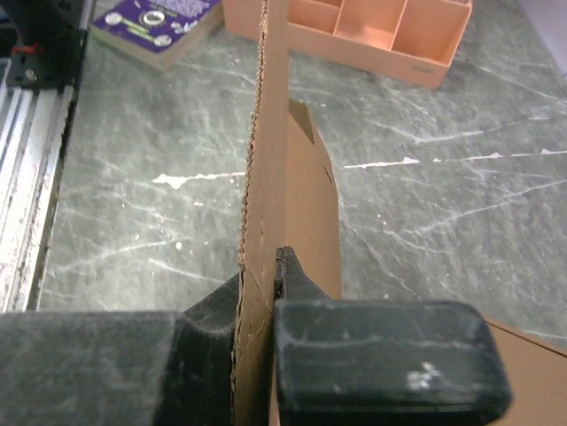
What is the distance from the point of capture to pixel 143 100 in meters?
0.458

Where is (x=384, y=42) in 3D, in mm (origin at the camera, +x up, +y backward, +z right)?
(244, -502, 138)

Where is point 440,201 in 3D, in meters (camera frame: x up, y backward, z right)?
(0.010, -0.419, 0.182)

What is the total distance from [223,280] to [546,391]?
0.970 ft

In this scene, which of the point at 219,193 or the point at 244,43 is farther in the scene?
the point at 244,43

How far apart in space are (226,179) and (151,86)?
181 millimetres

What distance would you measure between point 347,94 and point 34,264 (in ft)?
1.400

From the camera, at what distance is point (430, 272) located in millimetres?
379

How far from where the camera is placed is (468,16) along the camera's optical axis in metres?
0.446

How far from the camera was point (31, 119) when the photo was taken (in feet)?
1.420

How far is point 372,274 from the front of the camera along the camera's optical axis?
14.71 inches

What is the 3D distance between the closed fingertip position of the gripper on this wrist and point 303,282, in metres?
0.050

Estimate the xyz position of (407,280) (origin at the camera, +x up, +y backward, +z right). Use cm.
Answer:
(-7.5, -37.3, 12.5)

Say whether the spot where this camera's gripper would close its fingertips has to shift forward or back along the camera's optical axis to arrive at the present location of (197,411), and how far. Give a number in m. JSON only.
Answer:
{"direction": "back", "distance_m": 0.111}

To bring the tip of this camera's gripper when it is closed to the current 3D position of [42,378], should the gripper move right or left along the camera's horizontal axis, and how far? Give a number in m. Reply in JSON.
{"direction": "left", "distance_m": 0.018}

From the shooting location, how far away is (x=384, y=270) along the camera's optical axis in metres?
0.377

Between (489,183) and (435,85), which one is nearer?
(489,183)

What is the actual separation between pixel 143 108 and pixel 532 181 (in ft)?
1.671

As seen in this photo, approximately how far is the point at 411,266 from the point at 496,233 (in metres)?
0.117

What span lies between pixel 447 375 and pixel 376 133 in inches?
17.91

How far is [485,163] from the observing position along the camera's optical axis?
44.8 centimetres

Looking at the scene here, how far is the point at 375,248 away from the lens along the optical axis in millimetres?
387

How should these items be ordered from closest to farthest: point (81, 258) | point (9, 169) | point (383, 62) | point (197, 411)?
point (197, 411), point (81, 258), point (9, 169), point (383, 62)

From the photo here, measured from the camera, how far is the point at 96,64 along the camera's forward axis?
1.579 ft

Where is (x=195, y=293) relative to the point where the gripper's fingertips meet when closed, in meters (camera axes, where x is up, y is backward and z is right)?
(-0.067, -0.203, -0.093)

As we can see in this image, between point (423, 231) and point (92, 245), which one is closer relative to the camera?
point (92, 245)

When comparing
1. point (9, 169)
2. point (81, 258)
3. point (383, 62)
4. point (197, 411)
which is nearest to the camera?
point (197, 411)
